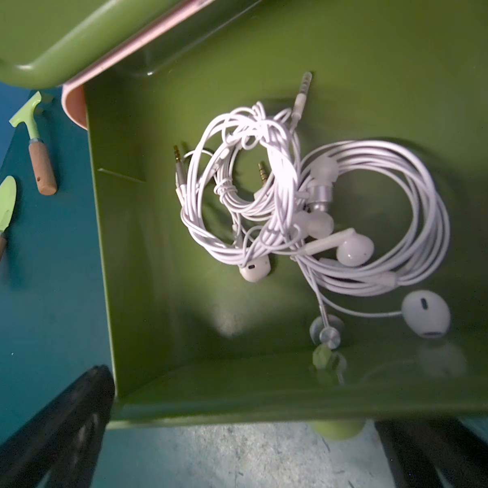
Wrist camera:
fingertips to the pulled-out dark green plastic drawer at column 138, row 253 under 8 in?
yes
